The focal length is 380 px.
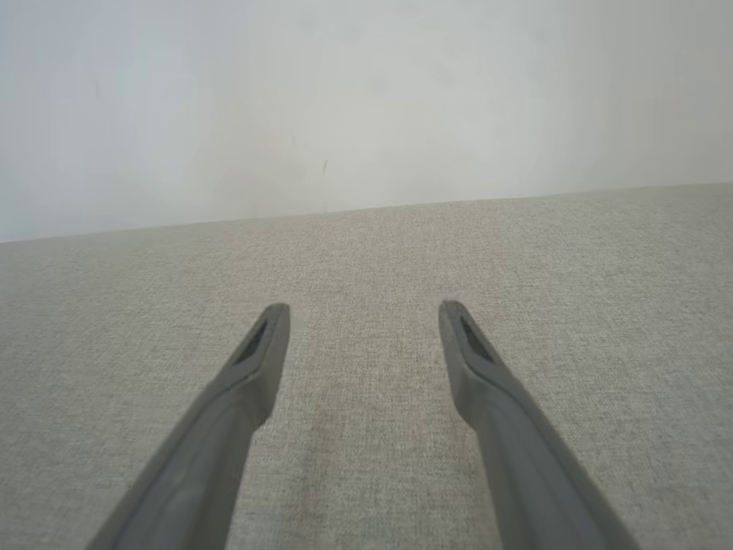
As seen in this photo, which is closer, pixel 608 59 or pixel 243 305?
pixel 243 305

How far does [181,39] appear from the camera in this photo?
1.448 ft

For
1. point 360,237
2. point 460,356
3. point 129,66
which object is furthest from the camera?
point 129,66

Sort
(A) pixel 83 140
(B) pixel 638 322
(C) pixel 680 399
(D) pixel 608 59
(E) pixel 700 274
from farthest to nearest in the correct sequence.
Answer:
(A) pixel 83 140 → (D) pixel 608 59 → (E) pixel 700 274 → (B) pixel 638 322 → (C) pixel 680 399

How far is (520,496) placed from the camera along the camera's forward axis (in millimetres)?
58

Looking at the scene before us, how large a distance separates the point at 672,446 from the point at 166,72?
57.0 centimetres

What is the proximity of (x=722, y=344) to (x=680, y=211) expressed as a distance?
15.9cm

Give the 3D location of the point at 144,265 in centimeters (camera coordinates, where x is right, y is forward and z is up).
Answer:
(-16.1, 27.5, 0.7)

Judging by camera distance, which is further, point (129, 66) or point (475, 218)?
point (129, 66)

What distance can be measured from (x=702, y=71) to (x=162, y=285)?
567 mm

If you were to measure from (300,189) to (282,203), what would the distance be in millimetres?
33

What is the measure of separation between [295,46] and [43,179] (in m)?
0.423

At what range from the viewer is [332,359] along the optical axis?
16.7 cm

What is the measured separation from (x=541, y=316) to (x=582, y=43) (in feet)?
1.231

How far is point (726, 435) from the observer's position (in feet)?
0.379

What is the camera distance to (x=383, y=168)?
0.487 meters

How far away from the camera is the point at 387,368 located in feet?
0.517

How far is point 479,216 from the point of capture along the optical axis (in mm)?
289

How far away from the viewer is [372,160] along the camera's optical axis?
0.484 meters

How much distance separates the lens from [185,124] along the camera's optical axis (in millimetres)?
488

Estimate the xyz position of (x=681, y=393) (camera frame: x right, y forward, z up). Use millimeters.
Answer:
(120, 131, -45)

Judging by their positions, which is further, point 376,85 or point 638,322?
point 376,85

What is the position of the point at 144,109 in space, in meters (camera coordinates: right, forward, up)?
(-0.278, 0.485, 0.208)
